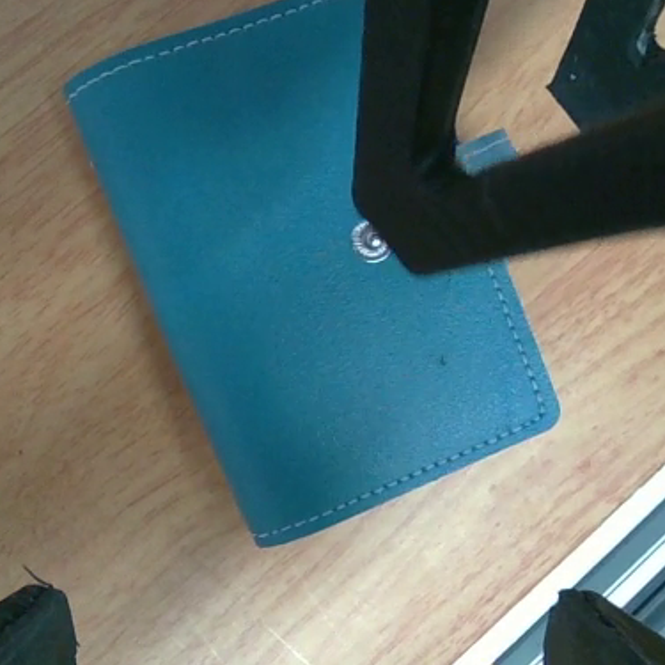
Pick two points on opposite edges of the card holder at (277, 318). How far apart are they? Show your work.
Physical span ≈ 10.4 cm
Edges: (213, 23), (417, 487)
Span in pixels = sqrt((417 - 213)^2 + (487 - 23)^2) = 507 px
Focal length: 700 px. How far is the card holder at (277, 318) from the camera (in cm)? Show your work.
Distance from the camera = focal length * physical span / span in pixels = 700 * 10.4 / 507 = 14.4 cm
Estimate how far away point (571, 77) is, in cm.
11.6
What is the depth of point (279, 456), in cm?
14.3
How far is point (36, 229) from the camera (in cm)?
15.4
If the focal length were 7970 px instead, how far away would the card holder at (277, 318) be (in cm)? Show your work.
Distance from the camera = focal length * physical span / span in pixels = 7970 * 10.4 / 507 = 163.5 cm
